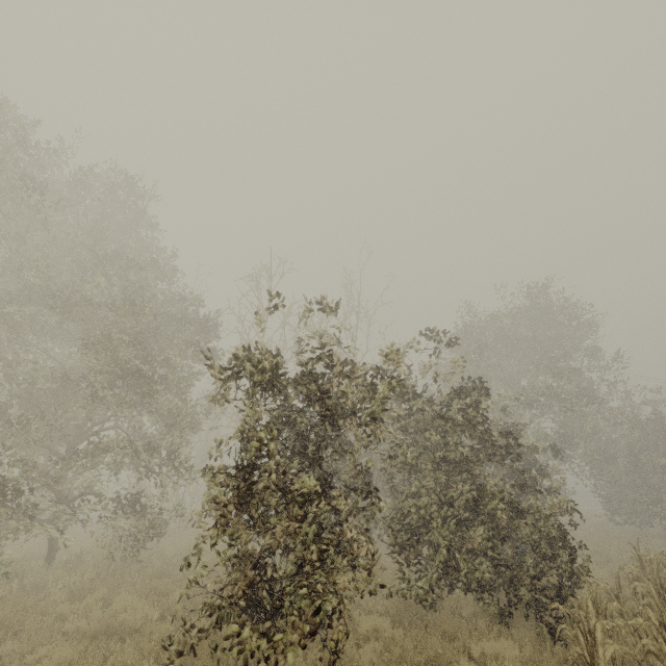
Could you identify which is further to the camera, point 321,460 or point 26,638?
point 26,638

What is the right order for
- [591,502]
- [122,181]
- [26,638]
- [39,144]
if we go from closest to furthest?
[26,638], [39,144], [122,181], [591,502]

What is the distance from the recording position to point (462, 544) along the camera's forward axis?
24.2ft

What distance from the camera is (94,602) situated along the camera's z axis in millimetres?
7637

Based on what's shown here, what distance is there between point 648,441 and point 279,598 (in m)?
22.4

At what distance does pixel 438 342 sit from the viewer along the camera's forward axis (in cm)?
815

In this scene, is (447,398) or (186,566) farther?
(447,398)

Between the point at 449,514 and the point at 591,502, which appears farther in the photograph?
the point at 591,502

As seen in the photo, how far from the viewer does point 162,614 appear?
7.78m

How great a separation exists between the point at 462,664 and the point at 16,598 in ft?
33.7

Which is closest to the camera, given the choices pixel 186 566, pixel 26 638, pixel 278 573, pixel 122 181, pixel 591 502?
pixel 186 566

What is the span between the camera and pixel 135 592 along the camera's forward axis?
852 centimetres

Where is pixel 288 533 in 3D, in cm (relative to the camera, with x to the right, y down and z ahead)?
(-58, 262, 436)

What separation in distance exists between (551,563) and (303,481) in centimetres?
582

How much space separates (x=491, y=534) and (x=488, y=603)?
185cm

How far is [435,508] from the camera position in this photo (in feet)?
23.2

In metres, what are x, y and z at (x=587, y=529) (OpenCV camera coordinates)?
(15.08, 11.62, 19.73)

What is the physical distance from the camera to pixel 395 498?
31.7ft

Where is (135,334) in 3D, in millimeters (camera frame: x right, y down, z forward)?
(-6736, 53, 11375)

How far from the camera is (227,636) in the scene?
12.5 feet

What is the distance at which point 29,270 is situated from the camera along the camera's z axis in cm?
982

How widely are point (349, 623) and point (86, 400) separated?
30.0 feet

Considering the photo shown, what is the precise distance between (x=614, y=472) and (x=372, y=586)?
53.4 feet
